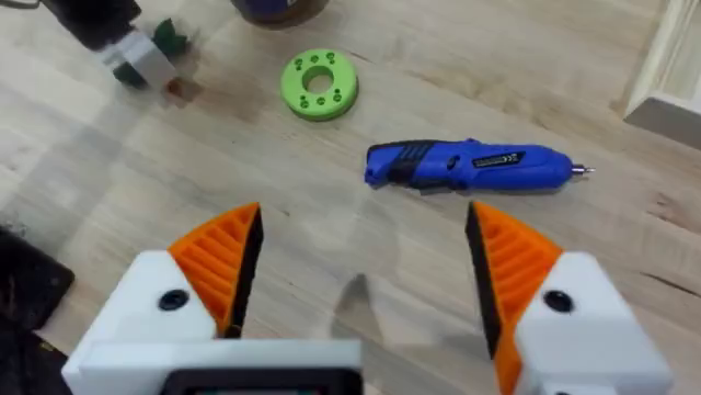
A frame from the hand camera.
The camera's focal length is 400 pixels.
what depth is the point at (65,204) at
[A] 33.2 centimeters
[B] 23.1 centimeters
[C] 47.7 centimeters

C

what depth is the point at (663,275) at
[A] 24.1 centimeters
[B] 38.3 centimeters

B

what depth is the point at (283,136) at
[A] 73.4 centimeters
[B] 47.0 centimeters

B

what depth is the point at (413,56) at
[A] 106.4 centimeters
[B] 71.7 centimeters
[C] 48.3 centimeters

C

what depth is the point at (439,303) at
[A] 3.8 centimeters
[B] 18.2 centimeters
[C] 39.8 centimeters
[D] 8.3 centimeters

C

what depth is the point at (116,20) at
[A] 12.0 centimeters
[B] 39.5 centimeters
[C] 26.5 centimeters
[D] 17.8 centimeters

B

